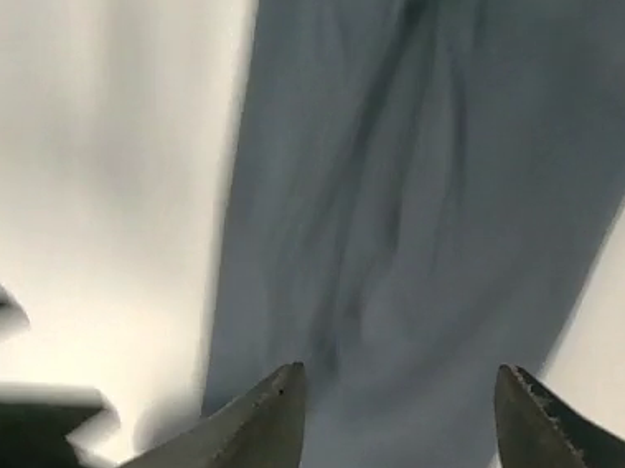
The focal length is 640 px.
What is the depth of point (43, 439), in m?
0.26
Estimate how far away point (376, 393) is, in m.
0.38
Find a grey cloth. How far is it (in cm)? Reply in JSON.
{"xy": [462, 98], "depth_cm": 32.3}
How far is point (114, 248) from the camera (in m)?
0.42
